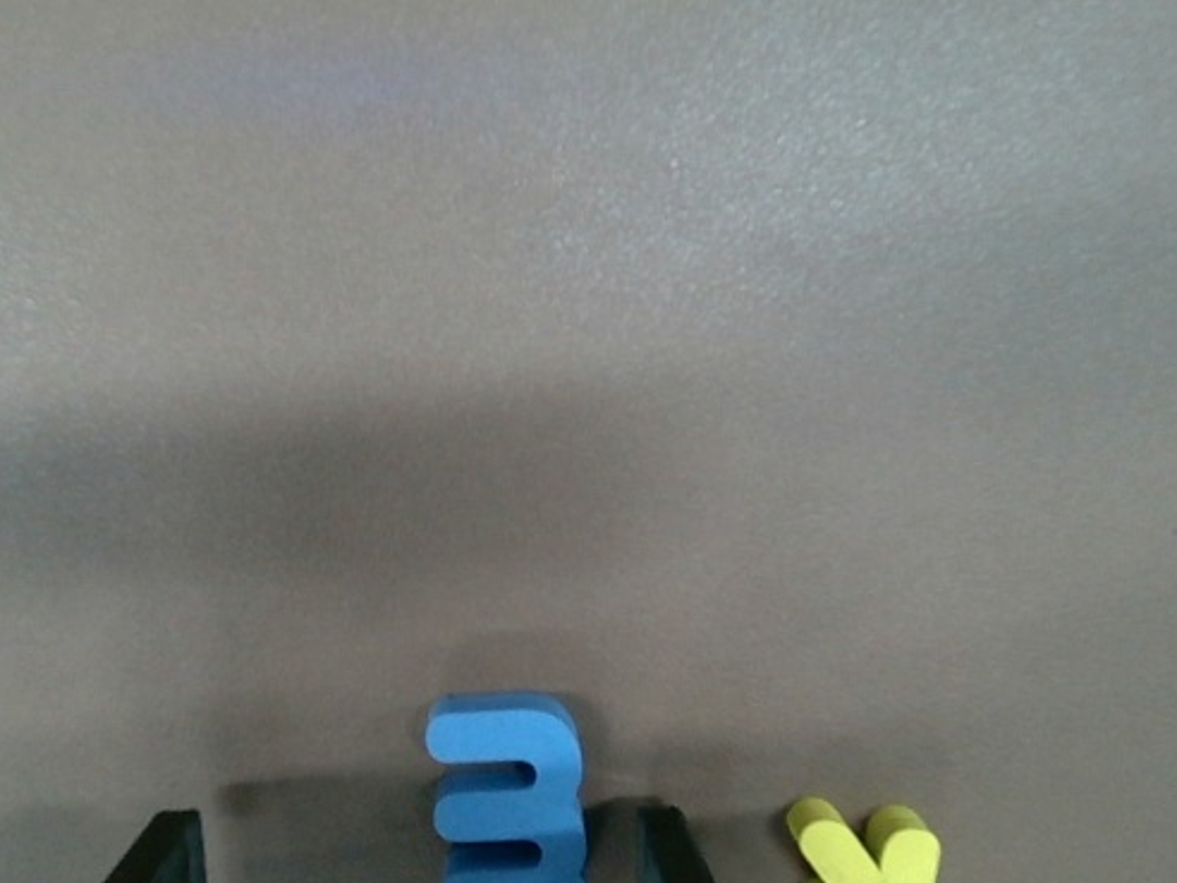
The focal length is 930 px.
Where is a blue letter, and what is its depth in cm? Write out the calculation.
Location: (510, 814)
Endpoints: (436, 808), (579, 803)
Apparent size = sqrt((579 - 436)^2 + (808 - 803)^2) = 143 px
True size ≈ 2.3 cm
Depth = focal length * true size / apparent size = 930 * 2.3 / 143 = 15.0 cm
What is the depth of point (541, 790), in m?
0.146
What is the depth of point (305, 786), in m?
0.157
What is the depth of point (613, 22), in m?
0.132
